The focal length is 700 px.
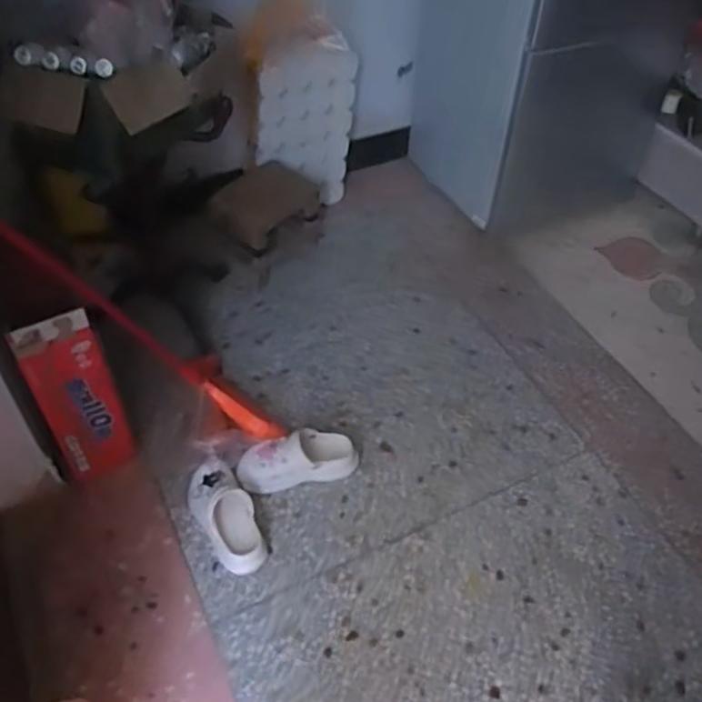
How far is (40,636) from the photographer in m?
1.378

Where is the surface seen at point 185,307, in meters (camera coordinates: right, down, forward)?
(-0.432, -0.112, 1.829)

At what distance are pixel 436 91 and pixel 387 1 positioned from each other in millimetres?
302

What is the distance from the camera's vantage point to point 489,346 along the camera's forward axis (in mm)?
1876

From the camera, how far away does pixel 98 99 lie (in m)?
1.239

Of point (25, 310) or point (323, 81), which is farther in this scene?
point (323, 81)

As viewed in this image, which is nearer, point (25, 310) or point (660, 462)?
point (25, 310)

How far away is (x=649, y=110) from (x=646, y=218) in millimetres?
324

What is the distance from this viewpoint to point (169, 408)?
166.5 centimetres

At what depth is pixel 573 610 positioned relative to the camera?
142.8 centimetres

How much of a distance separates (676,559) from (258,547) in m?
0.887

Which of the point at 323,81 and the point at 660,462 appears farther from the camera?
the point at 323,81

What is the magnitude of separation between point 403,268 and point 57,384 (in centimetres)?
105.4

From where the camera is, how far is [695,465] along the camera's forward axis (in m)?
1.641

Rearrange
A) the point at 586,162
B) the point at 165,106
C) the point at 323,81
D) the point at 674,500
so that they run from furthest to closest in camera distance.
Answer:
the point at 586,162, the point at 323,81, the point at 674,500, the point at 165,106

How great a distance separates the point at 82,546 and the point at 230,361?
58.6cm

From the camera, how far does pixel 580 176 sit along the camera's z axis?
215.9 centimetres

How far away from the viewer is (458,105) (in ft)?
7.290

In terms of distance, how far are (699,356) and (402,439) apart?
0.856 meters

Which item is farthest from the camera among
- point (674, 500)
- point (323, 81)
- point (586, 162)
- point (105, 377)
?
point (586, 162)

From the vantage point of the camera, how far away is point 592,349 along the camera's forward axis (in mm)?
1901

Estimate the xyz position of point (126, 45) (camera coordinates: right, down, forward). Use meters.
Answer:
(-0.402, -0.547, 1.260)

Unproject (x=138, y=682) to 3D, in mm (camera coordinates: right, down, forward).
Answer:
(-401, 626, 1327)
